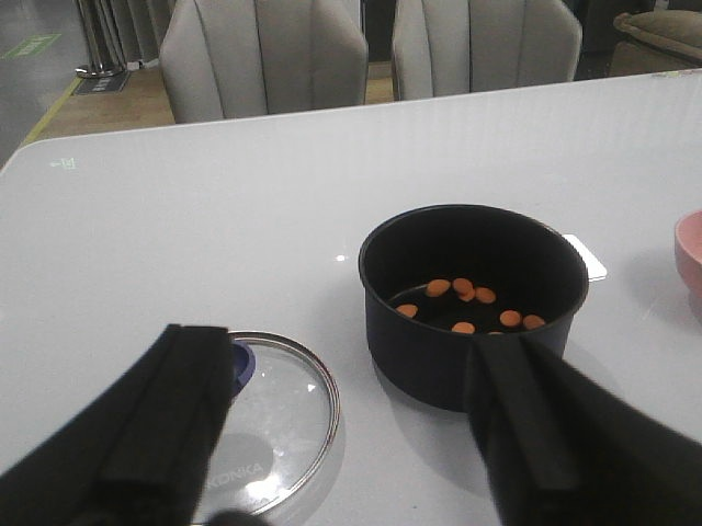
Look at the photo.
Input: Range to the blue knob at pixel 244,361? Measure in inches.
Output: 14.8
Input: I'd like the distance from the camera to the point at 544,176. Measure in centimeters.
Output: 69.1
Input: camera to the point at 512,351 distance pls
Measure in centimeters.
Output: 9.5
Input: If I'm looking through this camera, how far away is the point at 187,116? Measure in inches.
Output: 47.3
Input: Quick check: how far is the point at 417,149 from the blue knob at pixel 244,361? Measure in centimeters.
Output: 47.9
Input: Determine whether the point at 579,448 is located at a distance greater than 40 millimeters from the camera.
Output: Yep
